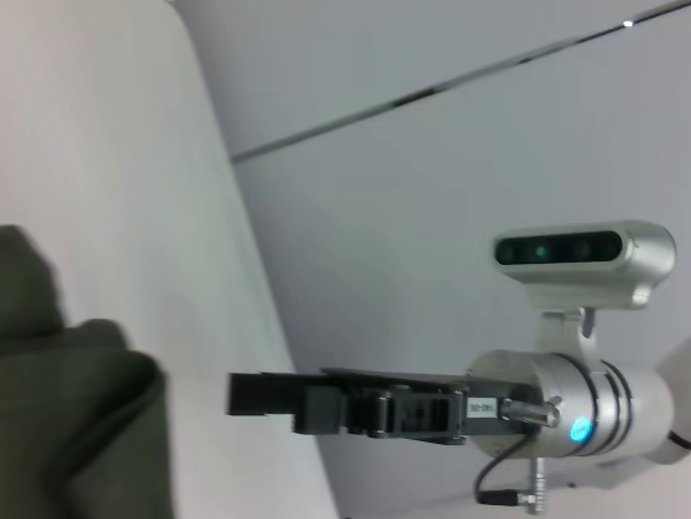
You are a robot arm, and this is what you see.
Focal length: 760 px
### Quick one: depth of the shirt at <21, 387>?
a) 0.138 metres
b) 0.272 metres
b

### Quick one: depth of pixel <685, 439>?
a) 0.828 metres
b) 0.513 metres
b

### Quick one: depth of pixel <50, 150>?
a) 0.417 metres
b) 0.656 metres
a

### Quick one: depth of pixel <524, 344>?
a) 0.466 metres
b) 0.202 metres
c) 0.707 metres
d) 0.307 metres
c

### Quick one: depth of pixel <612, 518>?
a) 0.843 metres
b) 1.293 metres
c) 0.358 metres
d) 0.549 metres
b

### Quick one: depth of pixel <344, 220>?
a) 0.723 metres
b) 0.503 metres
a

